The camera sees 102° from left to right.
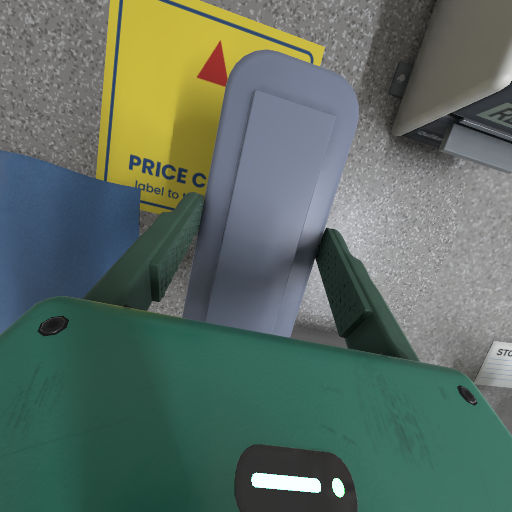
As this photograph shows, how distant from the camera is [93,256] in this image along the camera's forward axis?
0.23 metres

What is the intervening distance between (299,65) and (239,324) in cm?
16.3

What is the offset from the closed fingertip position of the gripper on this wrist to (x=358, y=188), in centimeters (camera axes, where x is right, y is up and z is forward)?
(11.4, 5.5, 9.2)

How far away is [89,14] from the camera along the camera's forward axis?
0.18 m

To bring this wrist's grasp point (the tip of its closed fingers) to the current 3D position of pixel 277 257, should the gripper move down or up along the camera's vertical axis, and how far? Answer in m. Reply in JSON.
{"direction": "down", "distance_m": 0.024}

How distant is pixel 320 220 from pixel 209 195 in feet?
0.24

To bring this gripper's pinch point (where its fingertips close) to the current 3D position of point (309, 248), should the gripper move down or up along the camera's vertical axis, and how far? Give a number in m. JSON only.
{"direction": "down", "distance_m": 0.018}

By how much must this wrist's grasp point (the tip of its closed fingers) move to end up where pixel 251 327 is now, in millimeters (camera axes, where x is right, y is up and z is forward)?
(-8, -75, 2)

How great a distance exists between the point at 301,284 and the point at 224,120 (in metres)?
0.11

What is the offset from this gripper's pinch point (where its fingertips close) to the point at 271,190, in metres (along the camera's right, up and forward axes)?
(0.004, 0.017, -0.018)

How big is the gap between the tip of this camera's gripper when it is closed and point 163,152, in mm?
149

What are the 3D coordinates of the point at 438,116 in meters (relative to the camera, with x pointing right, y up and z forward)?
(0.156, 0.119, 0.174)

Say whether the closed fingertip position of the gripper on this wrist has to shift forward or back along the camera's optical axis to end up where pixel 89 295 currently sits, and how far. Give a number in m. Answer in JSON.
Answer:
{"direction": "back", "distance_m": 0.086}

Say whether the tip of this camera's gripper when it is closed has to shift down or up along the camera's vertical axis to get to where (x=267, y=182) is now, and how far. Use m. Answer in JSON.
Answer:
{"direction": "up", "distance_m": 0.022}

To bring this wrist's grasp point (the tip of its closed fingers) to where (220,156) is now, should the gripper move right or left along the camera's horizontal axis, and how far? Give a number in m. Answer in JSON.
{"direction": "left", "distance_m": 0.026}

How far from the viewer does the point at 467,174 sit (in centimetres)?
24.2

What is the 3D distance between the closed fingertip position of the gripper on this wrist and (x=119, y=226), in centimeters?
17.7

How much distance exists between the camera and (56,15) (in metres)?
0.18

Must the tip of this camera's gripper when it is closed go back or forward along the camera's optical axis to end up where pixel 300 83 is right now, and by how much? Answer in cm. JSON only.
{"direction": "back", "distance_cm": 2.8}

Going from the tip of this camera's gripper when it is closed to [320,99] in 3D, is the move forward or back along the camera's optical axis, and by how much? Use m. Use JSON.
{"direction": "back", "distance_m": 0.025}
